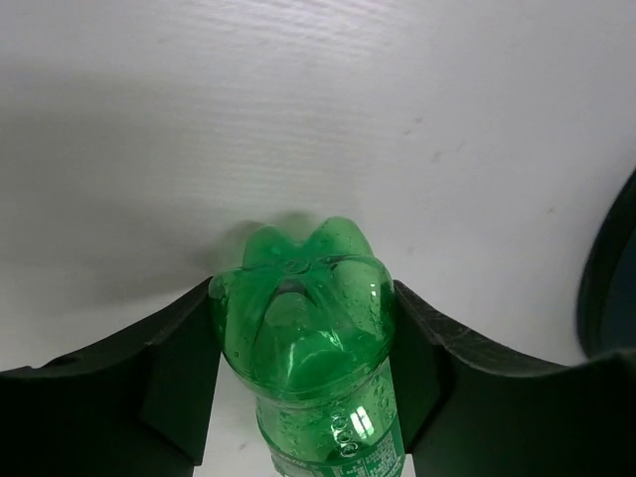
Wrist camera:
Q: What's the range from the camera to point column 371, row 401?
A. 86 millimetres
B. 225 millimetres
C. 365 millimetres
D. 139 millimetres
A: D
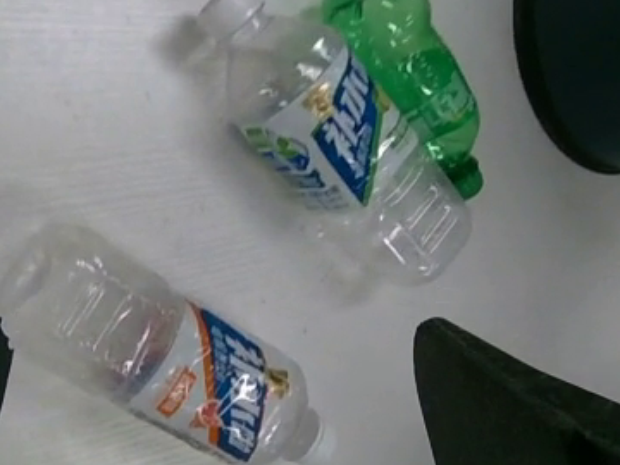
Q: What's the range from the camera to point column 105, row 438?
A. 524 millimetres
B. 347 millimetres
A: B
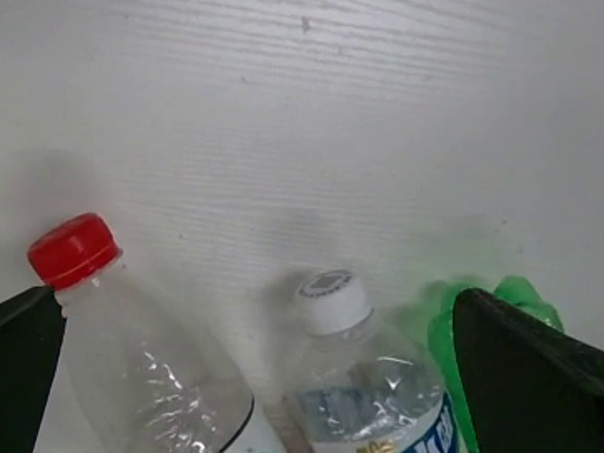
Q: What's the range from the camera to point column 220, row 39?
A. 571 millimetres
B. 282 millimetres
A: B
